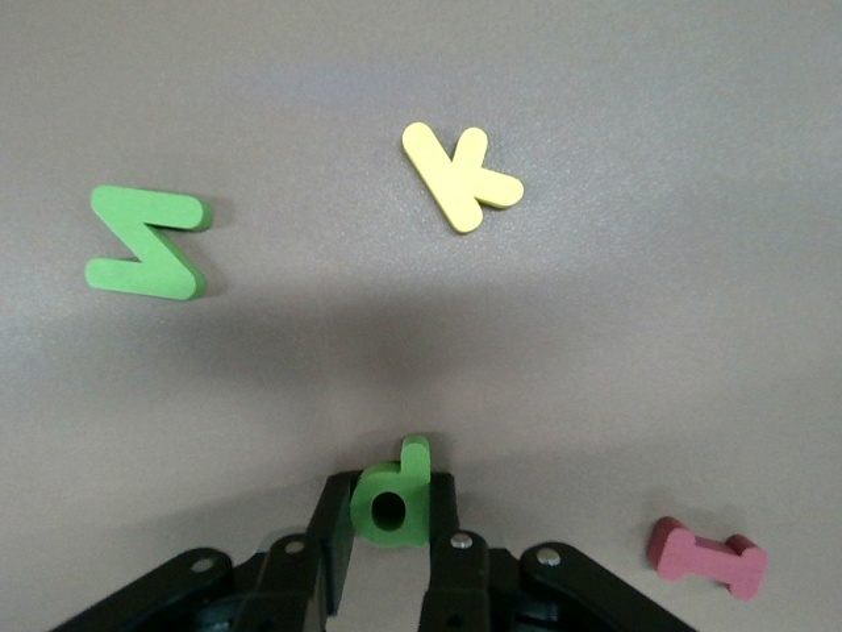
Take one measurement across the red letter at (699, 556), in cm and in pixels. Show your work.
Physical size ~ 3.4 cm
Endpoints: (649, 543), (765, 574)
Apparent size = sqrt((765 - 649)**2 + (574 - 543)**2) = 120 px
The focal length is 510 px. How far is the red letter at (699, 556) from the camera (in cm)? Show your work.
Distance = focal length * physical size / apparent size = 510 * 3.4 / 120 = 14.4 cm
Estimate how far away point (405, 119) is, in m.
0.15
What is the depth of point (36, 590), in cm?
15.6
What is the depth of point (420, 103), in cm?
14.5
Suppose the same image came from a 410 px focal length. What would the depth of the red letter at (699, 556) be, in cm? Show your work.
Distance = focal length * physical size / apparent size = 410 * 3.4 / 120 = 11.6 cm
